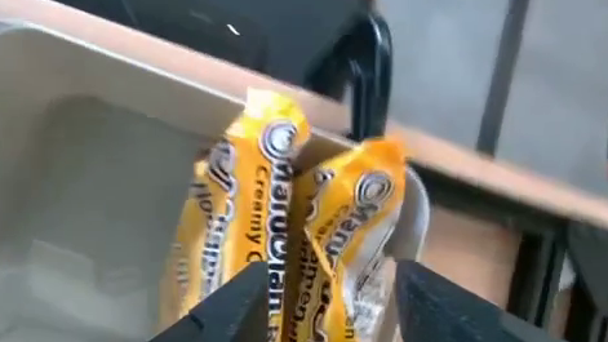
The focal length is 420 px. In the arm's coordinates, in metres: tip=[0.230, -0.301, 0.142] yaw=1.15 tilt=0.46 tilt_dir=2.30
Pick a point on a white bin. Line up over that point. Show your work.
White bin: at (31, 194)
Going straight down, the gripper lands at: (296, 263)
Offset right in the image ≈ -0.130 m
Offset up in the image ≈ 0.032 m
Image right, in the arm's axes = (cos(yaw), sin(yaw)) = (cos(1.15), sin(1.15)) = (0.408, 0.913)
Image up, in the arm's axes = (-sin(yaw), cos(yaw)) = (-0.913, 0.408)
Move = offset right · image right + offset up · image up = -0.130 · (0.408, 0.913) + 0.032 · (-0.913, 0.408) = (-0.082, -0.106) m
Target = tip + move = (0.230, -0.301) + (-0.082, -0.106) = (0.148, -0.407) m
Distance to move = √((-0.082)² + (-0.106)²) = 0.134 m
Lined up already (within 0.02 m)? 0.134 ≥ 0.02, so no
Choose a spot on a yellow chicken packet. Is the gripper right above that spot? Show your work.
Yellow chicken packet: at (233, 231)
Going straight down, the gripper lands at: (296, 263)
Offset right in the image ≈ -0.025 m
Offset up in the image ≈ 0.012 m
Image right, in the arm's axes = (cos(yaw), sin(yaw)) = (cos(1.15), sin(1.15)) = (0.408, 0.913)
Image up, in the arm's axes = (-sin(yaw), cos(yaw)) = (-0.913, 0.408)
Move = offset right · image right + offset up · image up = -0.025 · (0.408, 0.913) + 0.012 · (-0.913, 0.408) = (-0.021, -0.018) m
Target = tip + move = (0.230, -0.301) + (-0.021, -0.018) = (0.209, -0.319) m
Distance to move = √((-0.021)² + (-0.018)²) = 0.028 m
Lined up (within 0.02 m)? 0.028 ≥ 0.02, so no
